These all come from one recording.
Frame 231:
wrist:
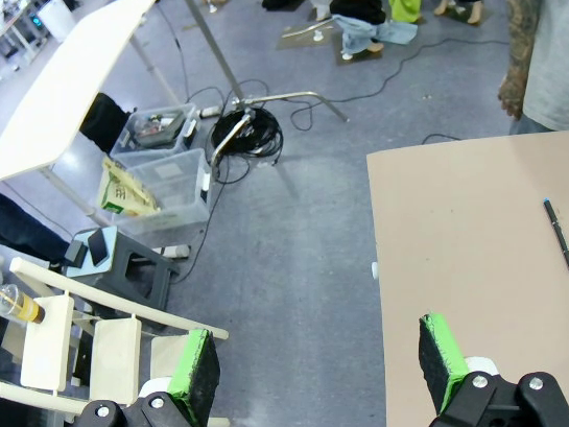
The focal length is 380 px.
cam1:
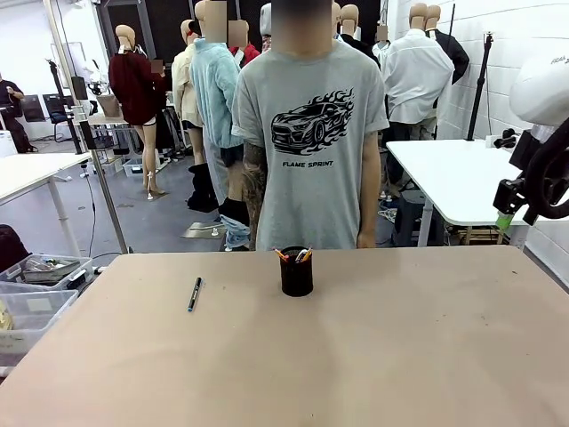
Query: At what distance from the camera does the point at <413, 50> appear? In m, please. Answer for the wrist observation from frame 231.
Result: 2.05
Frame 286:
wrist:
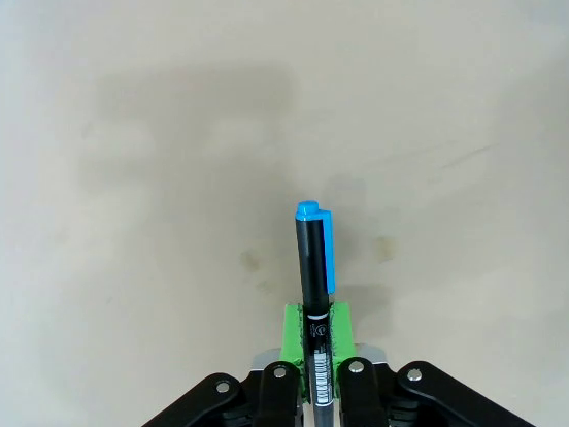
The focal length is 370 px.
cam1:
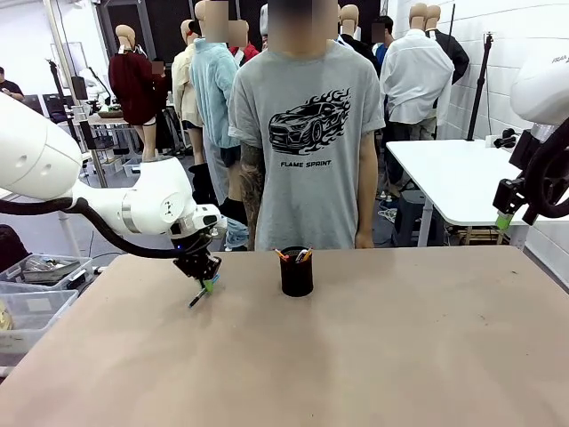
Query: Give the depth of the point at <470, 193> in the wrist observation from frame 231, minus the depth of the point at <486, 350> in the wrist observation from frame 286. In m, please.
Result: 0.39
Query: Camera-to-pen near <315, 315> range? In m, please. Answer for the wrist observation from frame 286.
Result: 0.13
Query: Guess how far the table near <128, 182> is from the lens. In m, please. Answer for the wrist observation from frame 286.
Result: 0.15
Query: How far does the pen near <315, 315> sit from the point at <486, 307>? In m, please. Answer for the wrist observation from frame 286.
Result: 0.10
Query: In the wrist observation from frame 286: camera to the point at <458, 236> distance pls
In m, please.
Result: 0.16
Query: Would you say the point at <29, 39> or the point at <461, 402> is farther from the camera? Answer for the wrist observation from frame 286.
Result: point at <29, 39>
